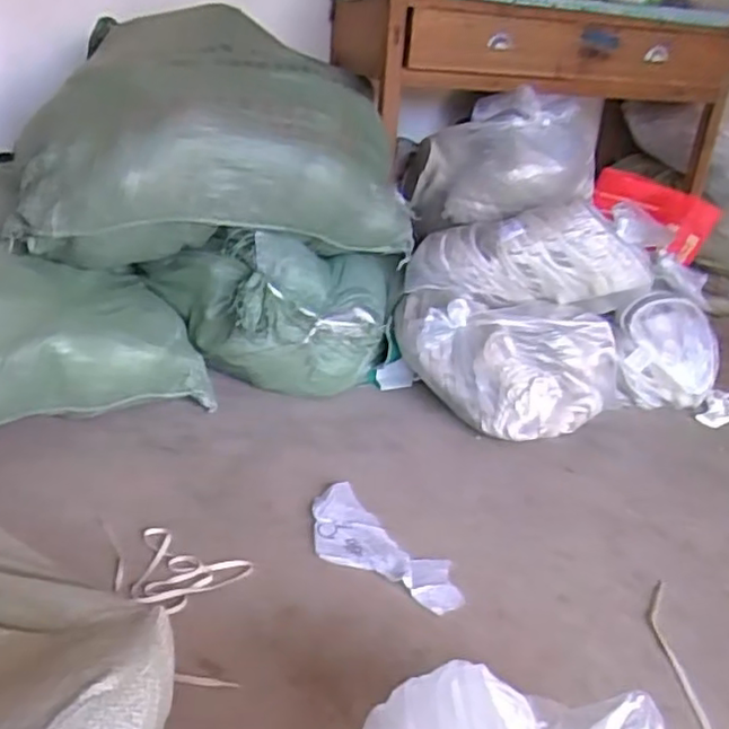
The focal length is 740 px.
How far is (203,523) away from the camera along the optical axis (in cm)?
110.1

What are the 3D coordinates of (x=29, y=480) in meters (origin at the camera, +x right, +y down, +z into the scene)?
(-0.530, 0.183, 1.174)

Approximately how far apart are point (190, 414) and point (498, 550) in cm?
65.7

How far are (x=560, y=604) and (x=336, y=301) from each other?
75.0 cm

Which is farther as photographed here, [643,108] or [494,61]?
[643,108]

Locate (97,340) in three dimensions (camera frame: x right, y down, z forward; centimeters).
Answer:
(-46.1, -4.2, 128.2)

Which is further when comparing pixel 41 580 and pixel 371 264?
pixel 371 264

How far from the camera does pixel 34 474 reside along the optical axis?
46.74 inches

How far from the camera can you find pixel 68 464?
1.232m

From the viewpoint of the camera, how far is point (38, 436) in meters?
1.306

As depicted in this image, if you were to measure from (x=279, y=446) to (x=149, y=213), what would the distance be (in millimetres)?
477

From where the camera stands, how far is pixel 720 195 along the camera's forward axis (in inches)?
85.77

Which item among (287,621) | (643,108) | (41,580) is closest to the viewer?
(41,580)

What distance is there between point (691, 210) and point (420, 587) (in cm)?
152.9

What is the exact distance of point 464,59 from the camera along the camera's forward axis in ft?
5.641

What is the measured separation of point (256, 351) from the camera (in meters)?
1.422

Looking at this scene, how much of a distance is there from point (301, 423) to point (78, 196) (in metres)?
0.575

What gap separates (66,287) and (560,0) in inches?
50.73

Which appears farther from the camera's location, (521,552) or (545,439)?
(545,439)

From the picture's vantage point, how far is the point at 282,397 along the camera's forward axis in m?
1.529

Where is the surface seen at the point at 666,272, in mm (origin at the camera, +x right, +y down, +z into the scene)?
(666, -203, 1638)

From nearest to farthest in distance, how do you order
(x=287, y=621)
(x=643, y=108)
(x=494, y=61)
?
(x=287, y=621) → (x=494, y=61) → (x=643, y=108)

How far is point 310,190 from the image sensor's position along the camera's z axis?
1.420 metres
